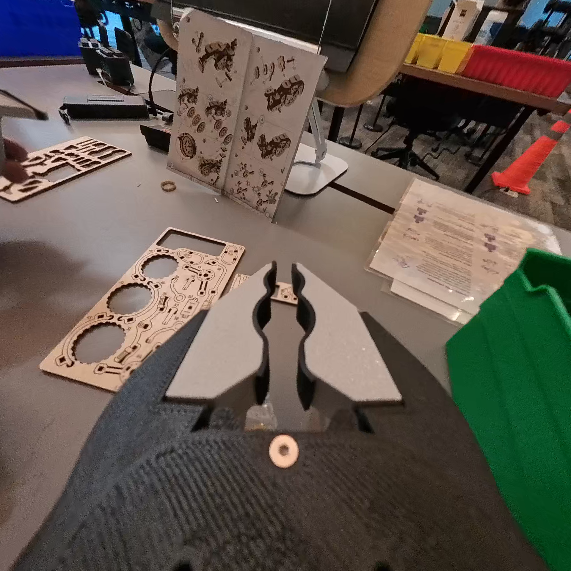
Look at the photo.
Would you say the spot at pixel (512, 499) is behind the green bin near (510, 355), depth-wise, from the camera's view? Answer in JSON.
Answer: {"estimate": false}
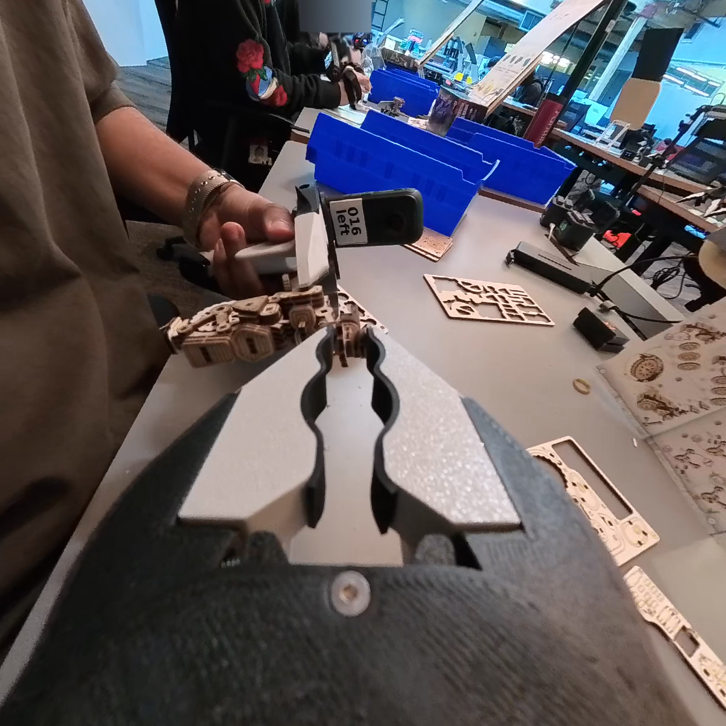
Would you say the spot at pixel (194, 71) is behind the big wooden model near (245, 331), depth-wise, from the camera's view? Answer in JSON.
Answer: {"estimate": true}
